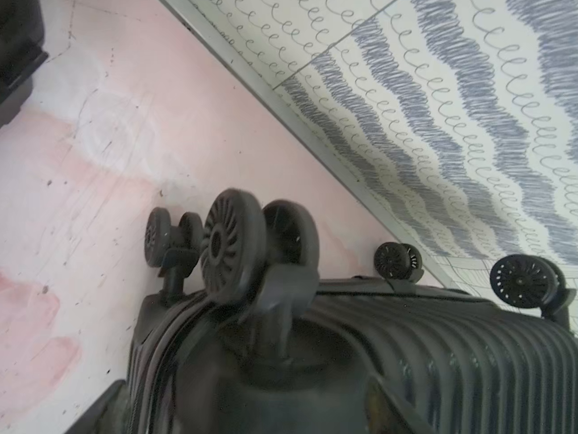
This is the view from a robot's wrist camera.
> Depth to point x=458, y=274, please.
62.1 cm
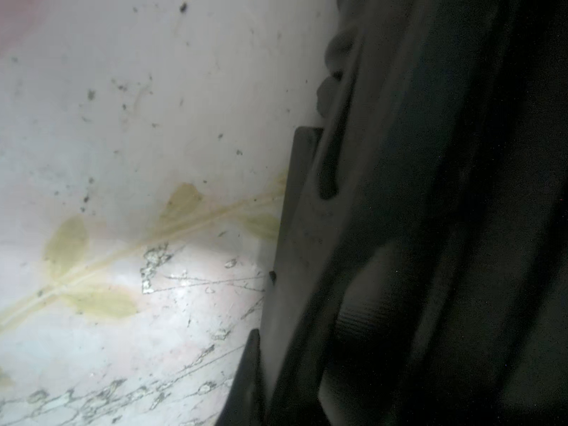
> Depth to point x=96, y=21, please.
7.2 cm
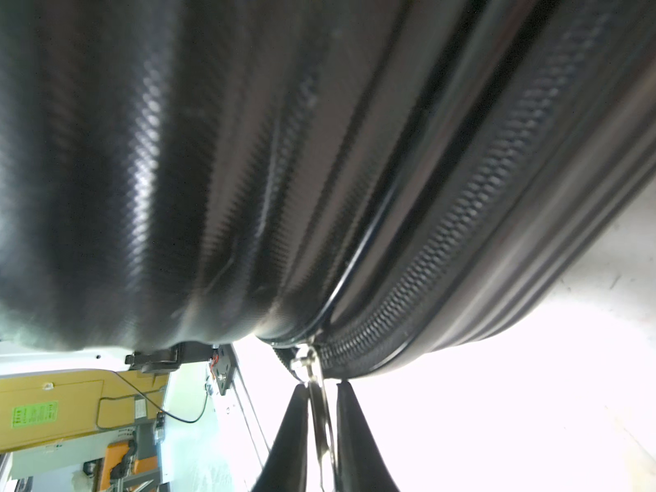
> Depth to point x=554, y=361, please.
14.2 cm
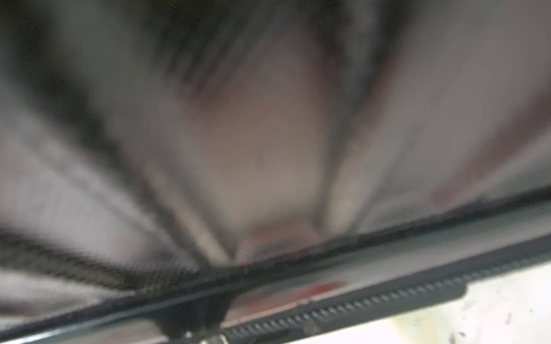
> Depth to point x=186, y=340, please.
10.4 cm
